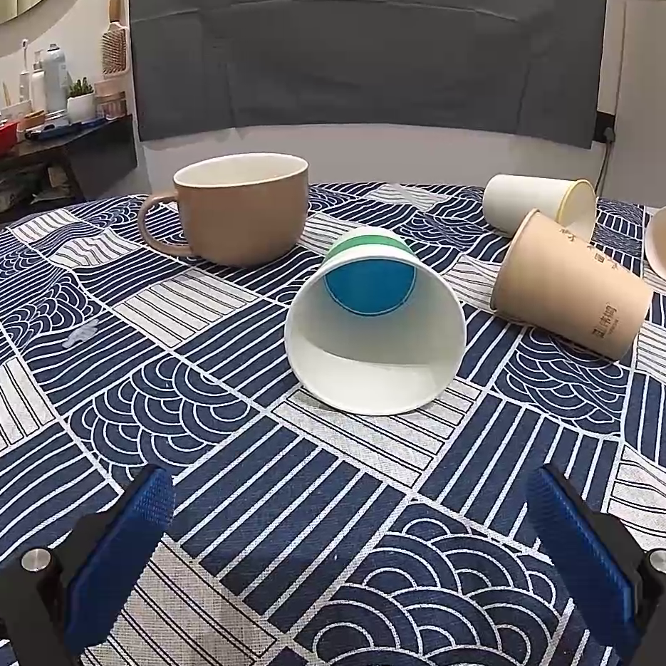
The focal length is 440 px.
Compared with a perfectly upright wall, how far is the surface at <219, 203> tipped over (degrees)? 4
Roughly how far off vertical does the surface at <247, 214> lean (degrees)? 7
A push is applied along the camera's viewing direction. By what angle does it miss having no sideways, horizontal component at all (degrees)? 55
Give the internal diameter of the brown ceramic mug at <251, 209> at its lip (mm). 91
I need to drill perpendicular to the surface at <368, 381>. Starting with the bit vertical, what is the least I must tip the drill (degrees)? 2
